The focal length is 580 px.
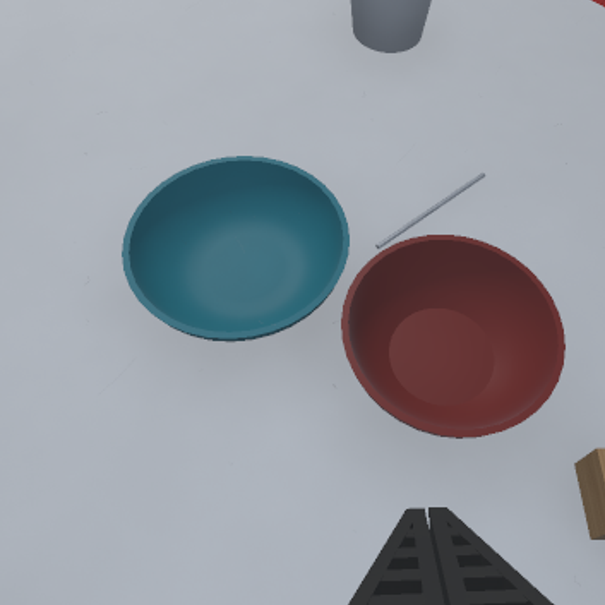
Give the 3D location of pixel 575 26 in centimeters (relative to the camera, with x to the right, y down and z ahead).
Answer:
(19.7, -20.1, 39.0)

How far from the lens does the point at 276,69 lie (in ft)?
1.218

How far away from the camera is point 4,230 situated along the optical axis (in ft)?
1.028

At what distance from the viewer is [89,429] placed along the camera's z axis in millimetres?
260

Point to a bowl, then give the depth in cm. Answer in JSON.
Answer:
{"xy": [453, 336], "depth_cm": 26.9}

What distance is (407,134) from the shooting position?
1.116 feet

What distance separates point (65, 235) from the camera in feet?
1.019

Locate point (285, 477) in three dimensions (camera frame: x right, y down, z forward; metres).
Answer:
(-0.006, 0.072, 0.246)

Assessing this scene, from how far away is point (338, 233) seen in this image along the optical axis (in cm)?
27.8

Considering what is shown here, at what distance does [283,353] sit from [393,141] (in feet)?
0.492

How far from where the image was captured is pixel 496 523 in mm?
232

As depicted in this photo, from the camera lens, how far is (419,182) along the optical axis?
0.321 metres

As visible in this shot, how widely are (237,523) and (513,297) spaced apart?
15.4 centimetres
